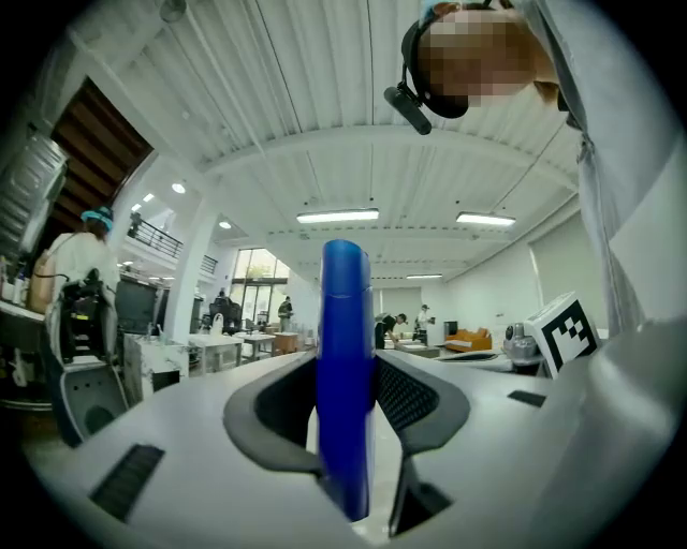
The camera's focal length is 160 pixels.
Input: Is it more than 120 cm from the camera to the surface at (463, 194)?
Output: yes
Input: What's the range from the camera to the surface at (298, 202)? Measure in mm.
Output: Its depth is about 2365 mm.
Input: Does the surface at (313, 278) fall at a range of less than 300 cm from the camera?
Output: no
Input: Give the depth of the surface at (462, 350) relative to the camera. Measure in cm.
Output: It's 378.8 cm away.
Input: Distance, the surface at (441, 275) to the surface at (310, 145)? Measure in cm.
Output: Roughly 505.6 cm.
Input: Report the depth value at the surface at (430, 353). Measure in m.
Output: 1.810 m, roughly.
